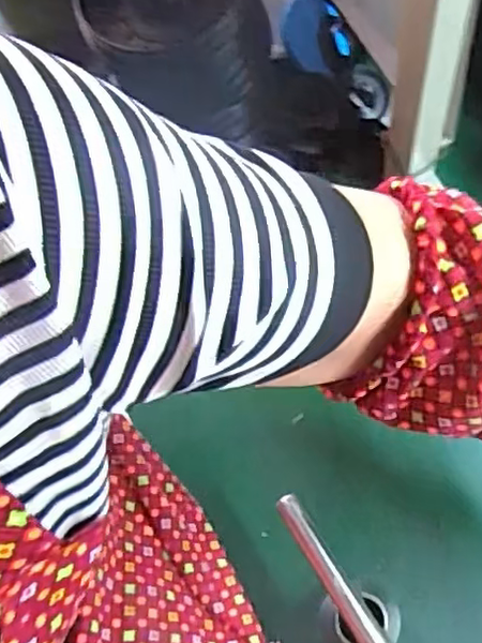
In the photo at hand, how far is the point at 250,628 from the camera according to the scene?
469mm

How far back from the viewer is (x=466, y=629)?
19.81 inches

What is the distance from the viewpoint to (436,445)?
0.56 m

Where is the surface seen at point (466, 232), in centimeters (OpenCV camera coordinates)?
(10.7, -4.1, 30.9)

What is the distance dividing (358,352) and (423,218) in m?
0.07

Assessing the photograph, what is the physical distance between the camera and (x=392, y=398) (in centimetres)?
34.2

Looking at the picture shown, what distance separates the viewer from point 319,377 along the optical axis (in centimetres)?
35.0

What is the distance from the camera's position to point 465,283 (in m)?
0.31

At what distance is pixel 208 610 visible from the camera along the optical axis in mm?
475

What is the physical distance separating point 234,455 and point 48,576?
295mm

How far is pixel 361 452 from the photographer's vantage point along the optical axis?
564 millimetres

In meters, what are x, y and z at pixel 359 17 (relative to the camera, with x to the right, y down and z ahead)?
(0.130, -0.317, 0.728)

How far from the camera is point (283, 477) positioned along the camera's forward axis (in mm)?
570

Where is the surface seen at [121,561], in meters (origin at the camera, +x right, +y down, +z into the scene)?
(-0.076, 0.160, 0.458)

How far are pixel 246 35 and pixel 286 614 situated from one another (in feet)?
1.56
